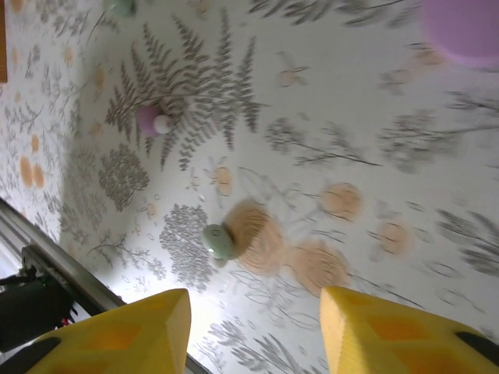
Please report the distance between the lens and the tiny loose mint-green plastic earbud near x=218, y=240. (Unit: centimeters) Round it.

Approx. 18 centimeters

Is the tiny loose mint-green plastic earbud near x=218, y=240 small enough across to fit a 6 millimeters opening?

Nope

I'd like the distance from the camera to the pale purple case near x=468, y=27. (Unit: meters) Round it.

Approx. 0.10 meters

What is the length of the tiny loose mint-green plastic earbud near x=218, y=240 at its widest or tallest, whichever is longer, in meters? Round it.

Approx. 0.02 meters

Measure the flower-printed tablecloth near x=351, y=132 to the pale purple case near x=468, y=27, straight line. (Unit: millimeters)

Approx. 54 millimeters

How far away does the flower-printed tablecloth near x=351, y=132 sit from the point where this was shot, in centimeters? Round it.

Approx. 14 centimeters

